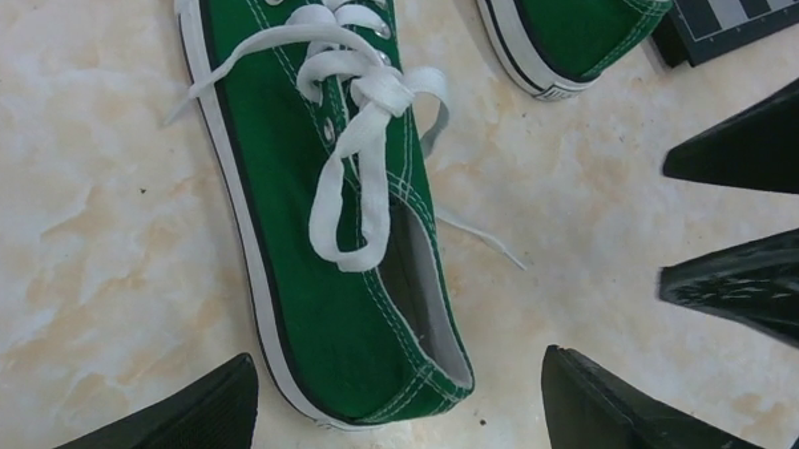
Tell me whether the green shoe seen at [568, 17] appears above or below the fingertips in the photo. above
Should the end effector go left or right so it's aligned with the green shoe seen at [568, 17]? right
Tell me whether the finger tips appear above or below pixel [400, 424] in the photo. above
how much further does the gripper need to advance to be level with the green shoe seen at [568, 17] 20.5 cm
